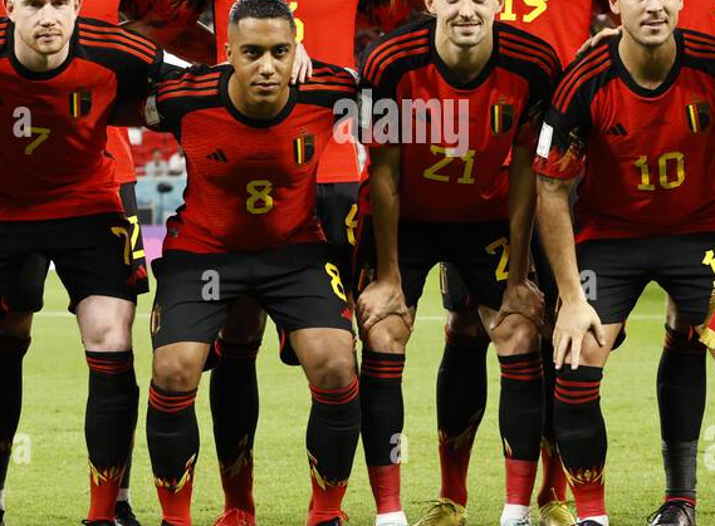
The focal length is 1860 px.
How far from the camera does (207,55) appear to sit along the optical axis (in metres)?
7.16

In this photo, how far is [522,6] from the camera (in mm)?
6750

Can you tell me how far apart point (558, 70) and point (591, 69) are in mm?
223

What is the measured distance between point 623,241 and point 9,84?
213 cm

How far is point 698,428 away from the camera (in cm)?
672

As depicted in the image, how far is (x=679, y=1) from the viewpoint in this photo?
19.6 feet

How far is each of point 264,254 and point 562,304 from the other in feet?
3.30

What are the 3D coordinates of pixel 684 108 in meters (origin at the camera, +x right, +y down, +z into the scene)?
(1.09, -0.51, 6.17)

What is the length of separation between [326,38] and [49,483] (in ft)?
8.04

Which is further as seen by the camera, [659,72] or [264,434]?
[264,434]

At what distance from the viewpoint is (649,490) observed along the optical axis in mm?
7592

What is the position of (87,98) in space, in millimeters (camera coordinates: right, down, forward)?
(-893, -545, 6165)

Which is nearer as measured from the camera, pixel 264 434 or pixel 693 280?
pixel 693 280

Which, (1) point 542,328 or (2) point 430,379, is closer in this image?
(1) point 542,328

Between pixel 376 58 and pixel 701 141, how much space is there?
3.73 feet

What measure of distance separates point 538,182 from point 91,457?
1739mm

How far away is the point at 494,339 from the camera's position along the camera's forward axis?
21.0 ft

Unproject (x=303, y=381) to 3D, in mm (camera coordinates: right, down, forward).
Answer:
(-341, 745, 11836)

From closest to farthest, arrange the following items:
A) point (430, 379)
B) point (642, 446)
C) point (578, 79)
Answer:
point (578, 79) < point (642, 446) < point (430, 379)

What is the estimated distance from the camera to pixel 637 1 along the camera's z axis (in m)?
5.94

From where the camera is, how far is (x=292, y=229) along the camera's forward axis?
6.28 meters

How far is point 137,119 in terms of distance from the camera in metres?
6.34

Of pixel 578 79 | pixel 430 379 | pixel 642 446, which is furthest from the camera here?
pixel 430 379
